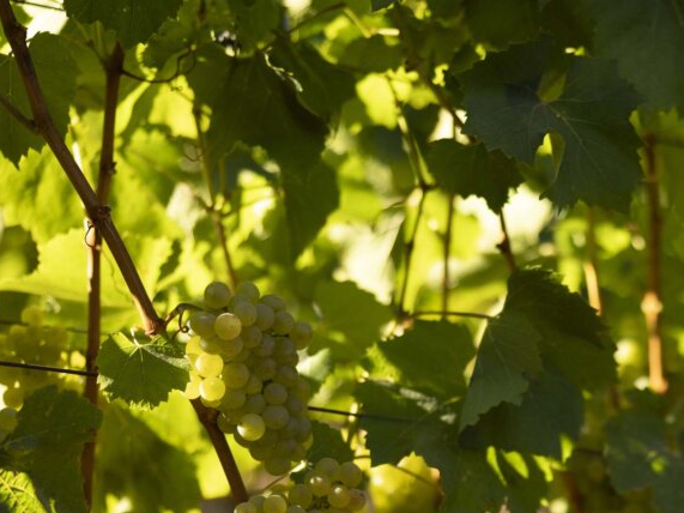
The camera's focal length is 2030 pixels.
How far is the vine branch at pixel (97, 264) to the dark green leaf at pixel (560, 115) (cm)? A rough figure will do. 29
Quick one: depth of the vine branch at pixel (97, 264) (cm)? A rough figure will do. 119
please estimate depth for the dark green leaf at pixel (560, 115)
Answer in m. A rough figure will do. 1.15
